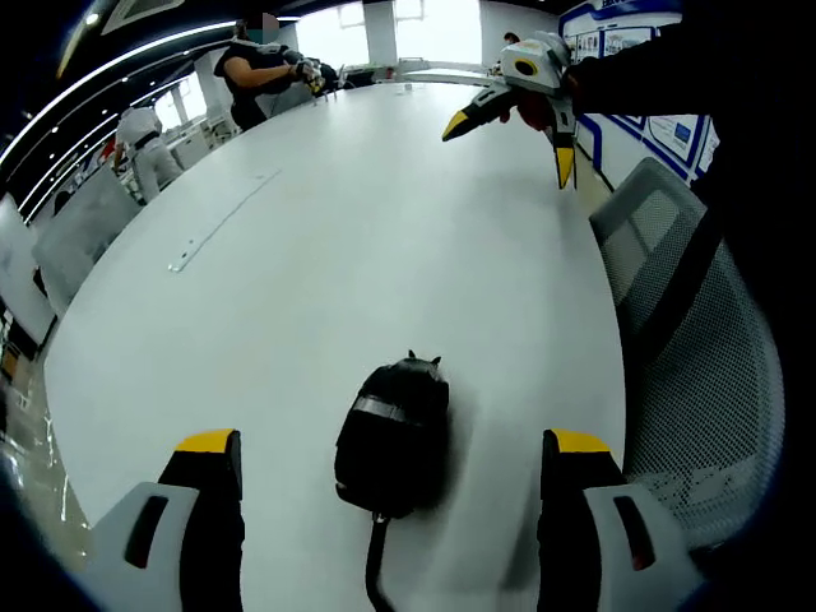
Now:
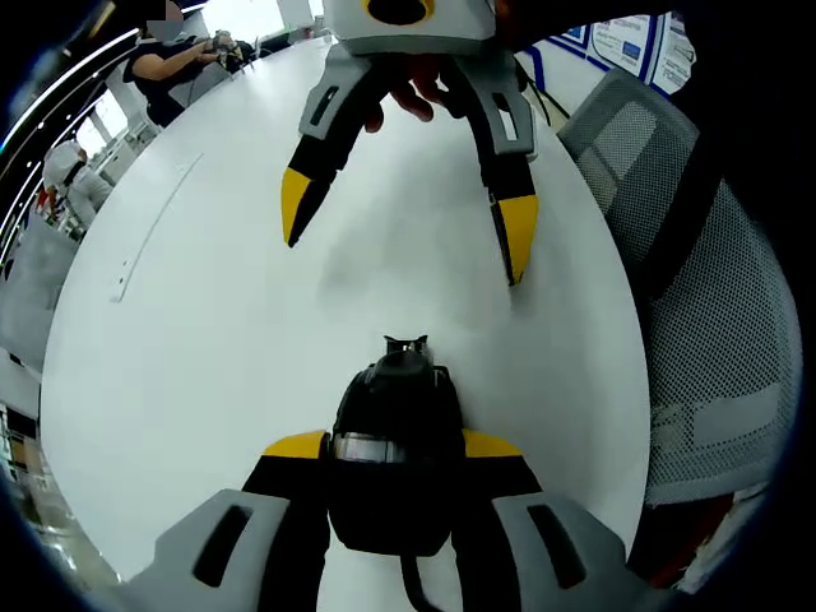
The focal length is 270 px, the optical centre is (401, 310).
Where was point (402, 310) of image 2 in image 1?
[429, 333]
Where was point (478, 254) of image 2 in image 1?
[500, 302]
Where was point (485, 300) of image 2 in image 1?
[497, 339]
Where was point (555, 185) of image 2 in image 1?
[580, 255]
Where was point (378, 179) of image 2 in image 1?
[432, 227]
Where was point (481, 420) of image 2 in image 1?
[473, 432]
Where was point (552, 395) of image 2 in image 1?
[539, 427]
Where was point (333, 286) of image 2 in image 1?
[379, 303]
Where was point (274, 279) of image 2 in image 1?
[331, 287]
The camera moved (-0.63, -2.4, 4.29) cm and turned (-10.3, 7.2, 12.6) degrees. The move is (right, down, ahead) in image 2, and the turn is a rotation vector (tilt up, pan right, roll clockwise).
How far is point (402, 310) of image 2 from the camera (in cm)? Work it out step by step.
Same point in image 1: (429, 333)
Lens distortion: small
Without the rotation = (429, 333) rotated by (10.3, -7.2, -12.6) degrees = (394, 282)
Shift in y = 282 - 310 = -28 px
Pixels from centre = 282 - 310 = -28 px
Depth = (focal length * move down - pixels from centre * move ahead) / shift = (270 * (-2.4) - (-28) * 4.29) / (-28) = (-648 - (-120.12)) / (-28) = -527.88 / (-28) = 18.9 cm
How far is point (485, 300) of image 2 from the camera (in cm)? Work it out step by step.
Same point in image 1: (497, 339)
Lens distortion: small
Without the rotation = (497, 339) rotated by (10.3, -7.2, -12.6) degrees = (459, 273)
Shift in y = 273 - 300 = -27 px
Pixels from centre = 273 - 310 = -37 px
Depth = (focal length * move down - pixels from centre * move ahead) / shift = (270 * (-2.4) - (-37) * 4.29) / (-27) = (-648 - (-158.73)) / (-27) = -489.27 / (-27) = 18.1 cm
